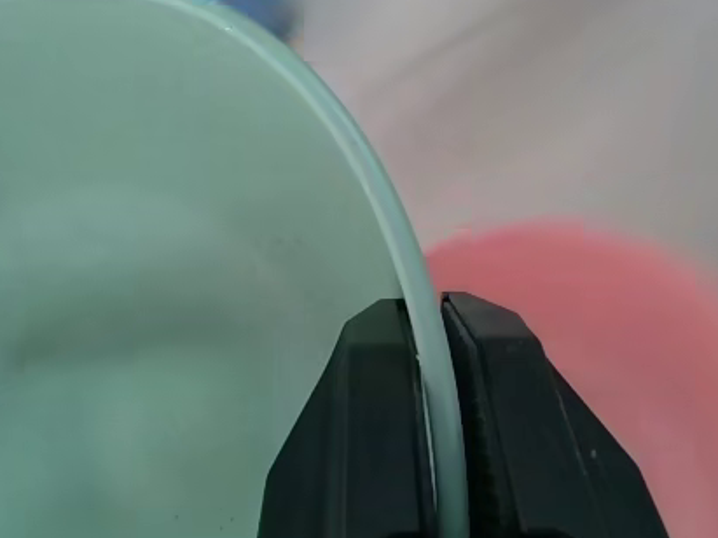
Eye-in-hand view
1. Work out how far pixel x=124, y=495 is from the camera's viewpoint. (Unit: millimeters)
127 millimeters
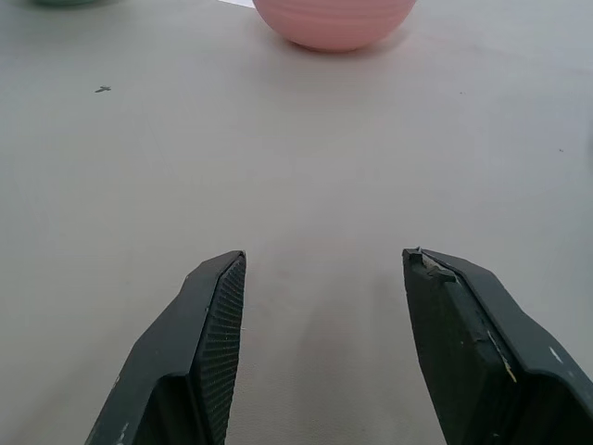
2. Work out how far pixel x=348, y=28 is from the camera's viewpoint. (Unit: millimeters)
227 millimeters
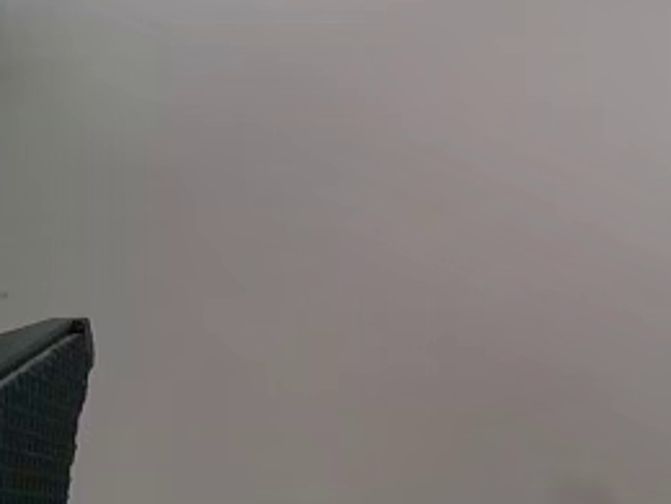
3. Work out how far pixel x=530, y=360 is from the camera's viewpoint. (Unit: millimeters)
143 millimeters
